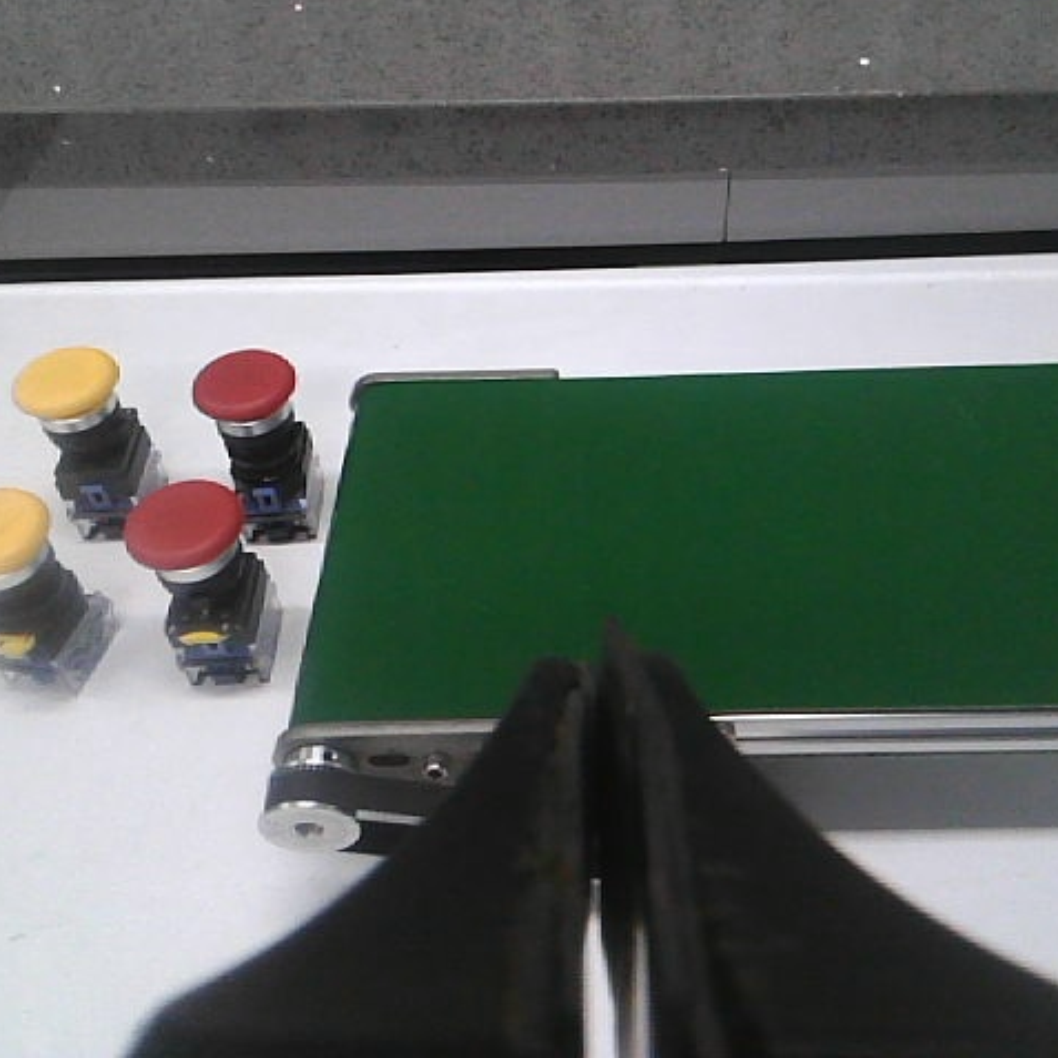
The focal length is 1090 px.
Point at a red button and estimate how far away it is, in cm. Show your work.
Pixel: (242, 387)
Opposite edges: (194, 385), (293, 385)
Span in the image = 293 − 194 = 99 px
Physical span ≈ 3.7 cm
Distance = focal length × physical span ÷ span in the image = 1090 × 3.7 ÷ 99 = 40.7 cm
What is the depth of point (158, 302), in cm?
56.7
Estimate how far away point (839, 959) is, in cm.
6.1
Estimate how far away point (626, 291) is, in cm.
56.8
